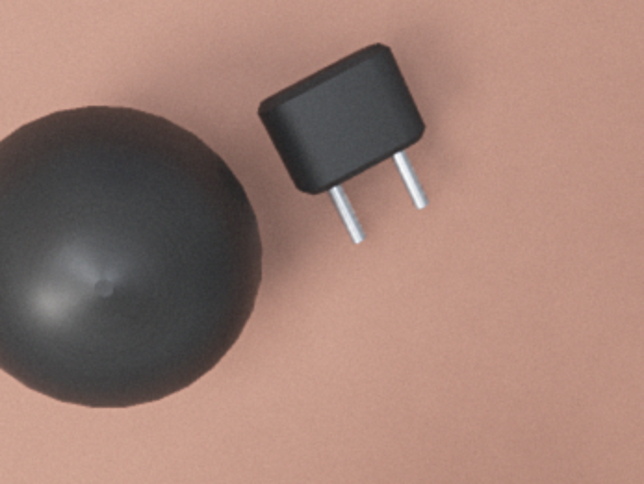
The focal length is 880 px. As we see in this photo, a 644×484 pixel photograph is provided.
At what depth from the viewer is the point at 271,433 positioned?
24.7 cm

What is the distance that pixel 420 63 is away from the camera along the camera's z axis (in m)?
0.239

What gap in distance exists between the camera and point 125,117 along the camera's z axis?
184 millimetres

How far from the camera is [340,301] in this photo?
245 millimetres

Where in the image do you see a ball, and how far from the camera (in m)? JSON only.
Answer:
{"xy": [104, 256], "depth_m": 0.166}

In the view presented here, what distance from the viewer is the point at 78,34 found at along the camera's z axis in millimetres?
223

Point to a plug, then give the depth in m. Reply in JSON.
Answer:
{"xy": [346, 128], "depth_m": 0.213}

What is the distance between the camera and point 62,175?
17.0cm
